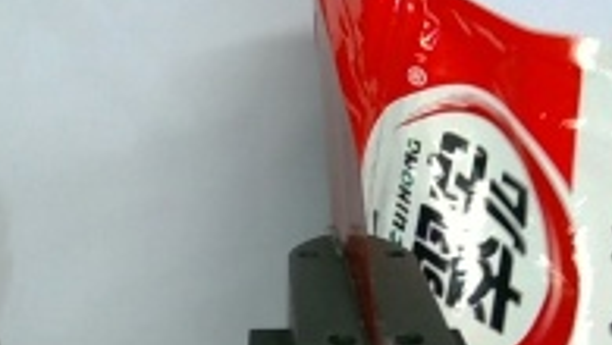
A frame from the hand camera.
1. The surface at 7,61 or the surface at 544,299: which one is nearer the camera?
surface at 544,299
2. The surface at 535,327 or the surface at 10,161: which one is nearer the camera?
surface at 535,327
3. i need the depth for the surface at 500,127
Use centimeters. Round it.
17
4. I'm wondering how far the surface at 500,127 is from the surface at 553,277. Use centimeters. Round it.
4
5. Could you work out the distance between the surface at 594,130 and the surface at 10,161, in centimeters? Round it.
15
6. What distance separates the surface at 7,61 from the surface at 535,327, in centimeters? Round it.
16
